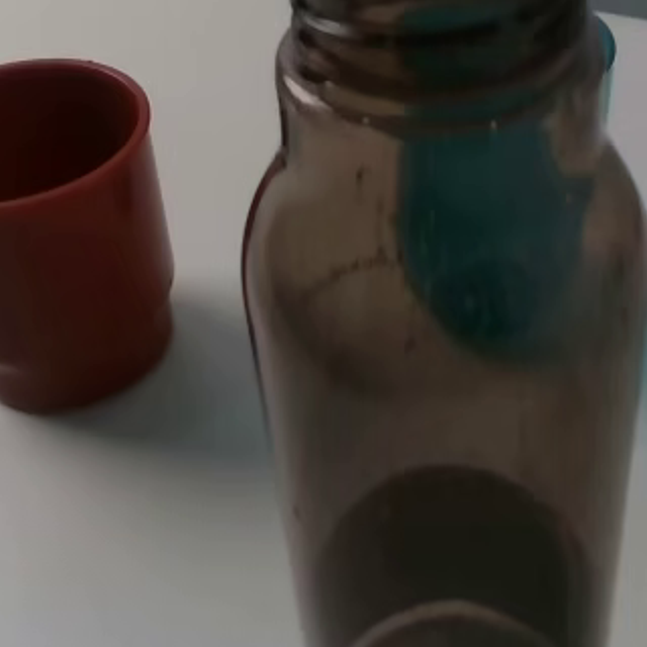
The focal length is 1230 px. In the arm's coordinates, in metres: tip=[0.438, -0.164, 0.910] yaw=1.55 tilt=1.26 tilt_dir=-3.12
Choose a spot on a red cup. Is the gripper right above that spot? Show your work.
Red cup: at (35, 233)
Spot straight below the gripper: below the image
Error right in the image: about -0.077 m
Error up in the image: about 0.181 m
Image right, in the arm's axes = (cos(yaw), sin(yaw)) = (cos(1.55), sin(1.55)) = (0.021, 1.000)
Image up, in the arm's axes = (-sin(yaw), cos(yaw)) = (-1.000, 0.021)
Move = error right * image right + error up * image up = -0.077 * (0.021, 1.000) + 0.181 * (-1.000, 0.021) = (-0.183, -0.073) m
Goal = tip + move = (0.438, -0.164) + (-0.183, -0.073) = (0.255, -0.237) m
Length of the move = sqrt((-0.183)^2 + (-0.073)^2) = 0.197 m
Lined up (within 0.02 m)? 0.197 >= 0.02, so no
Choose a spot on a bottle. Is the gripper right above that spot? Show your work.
Bottle: at (447, 314)
Spot straight below the gripper: below the image
Error right in the image: about 0.020 m
Error up in the image: about 0.051 m
Image right, in the arm's axes = (cos(yaw), sin(yaw)) = (cos(1.55), sin(1.55)) = (0.021, 1.000)
Image up, in the arm's axes = (-sin(yaw), cos(yaw)) = (-1.000, 0.021)
Move = error right * image right + error up * image up = 0.020 * (0.021, 1.000) + 0.051 * (-1.000, 0.021) = (-0.051, 0.021) m
Goal = tip + move = (0.438, -0.164) + (-0.051, 0.021) = (0.387, -0.143) m
Length of the move = sqrt((-0.051)^2 + 0.021^2) = 0.055 m
Lined up (within 0.02 m)? 0.055 >= 0.02, so no
